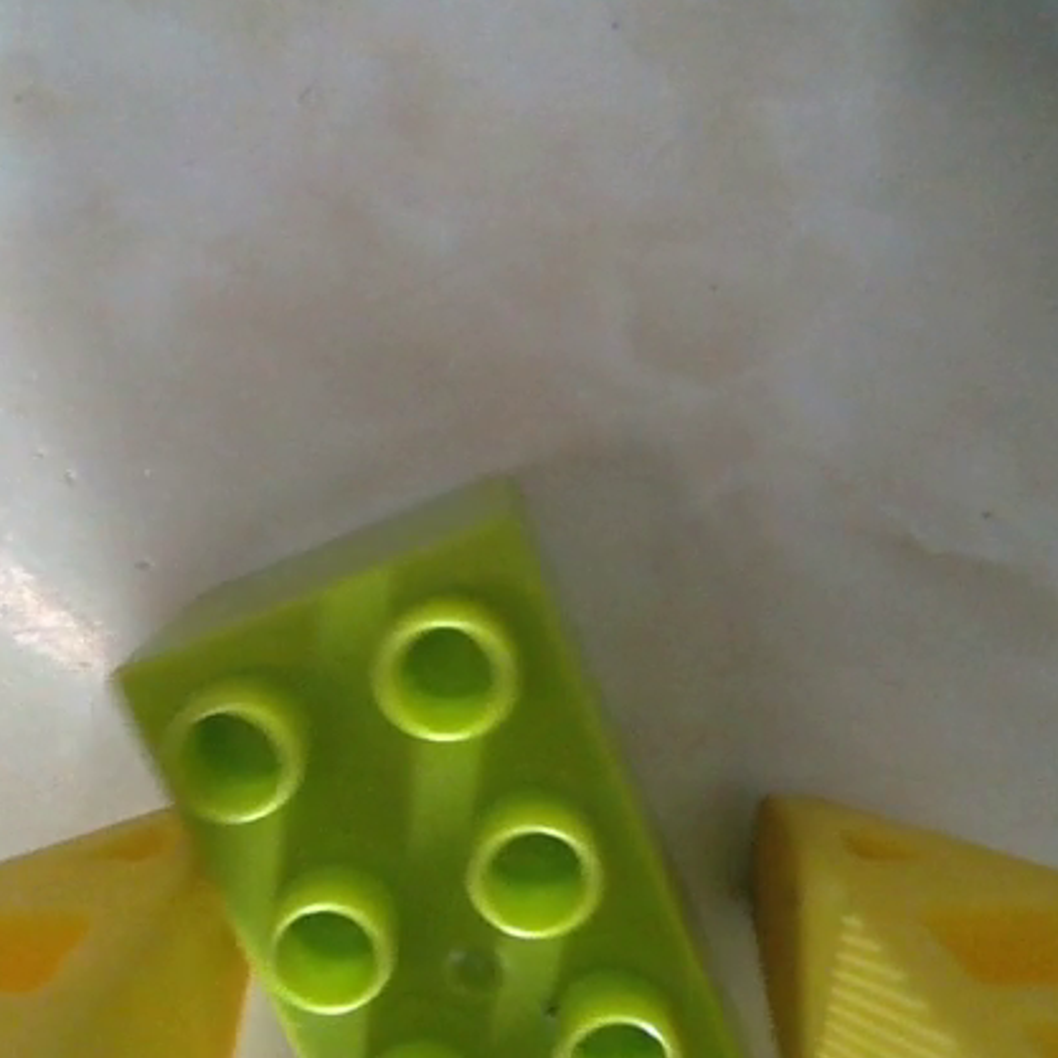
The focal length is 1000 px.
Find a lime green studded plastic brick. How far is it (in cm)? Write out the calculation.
Location: (366, 719)
Edge pixels: (234, 925), (620, 769)
Size in pixels = sqrt((620 - 234)^2 + (925 - 769)^2) = 416 px
True size: about 3.2 cm
Depth = focal length * true size / size in pixels = 1000 * 3.2 / 416 = 7.7 cm
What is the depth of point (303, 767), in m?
0.071
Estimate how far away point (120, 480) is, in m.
0.089
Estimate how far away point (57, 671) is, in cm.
9.1
